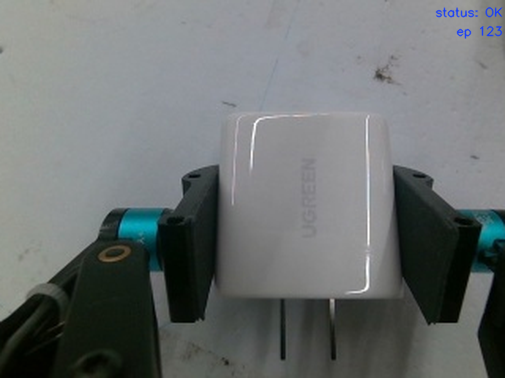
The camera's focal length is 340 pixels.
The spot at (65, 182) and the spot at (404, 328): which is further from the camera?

spot at (65, 182)

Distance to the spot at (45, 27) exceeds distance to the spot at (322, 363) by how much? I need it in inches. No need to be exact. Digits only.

2

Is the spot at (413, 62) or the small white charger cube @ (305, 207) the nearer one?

small white charger cube @ (305, 207)

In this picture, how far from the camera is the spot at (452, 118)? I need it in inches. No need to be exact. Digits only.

5

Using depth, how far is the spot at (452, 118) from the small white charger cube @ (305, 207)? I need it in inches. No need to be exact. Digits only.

3

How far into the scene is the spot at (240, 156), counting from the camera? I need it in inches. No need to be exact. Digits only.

3

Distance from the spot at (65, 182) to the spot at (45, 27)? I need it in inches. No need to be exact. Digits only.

3

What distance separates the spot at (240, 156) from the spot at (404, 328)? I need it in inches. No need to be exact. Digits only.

3

